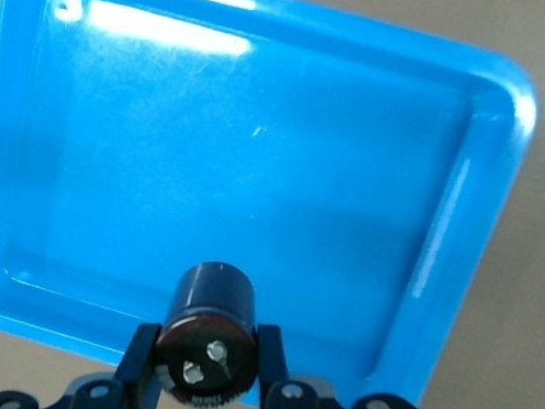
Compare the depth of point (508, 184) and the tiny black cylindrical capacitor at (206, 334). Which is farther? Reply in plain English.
Probably point (508, 184).

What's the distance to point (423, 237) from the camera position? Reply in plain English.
I'd say 13.4in.

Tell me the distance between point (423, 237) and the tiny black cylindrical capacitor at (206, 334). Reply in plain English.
It's about 9.1in.

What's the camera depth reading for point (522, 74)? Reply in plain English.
Approximately 11.0in.

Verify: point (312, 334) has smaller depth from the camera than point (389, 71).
no

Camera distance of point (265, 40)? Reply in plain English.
That's 12.0in.

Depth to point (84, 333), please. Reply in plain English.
It's roughly 13.5in from the lens.

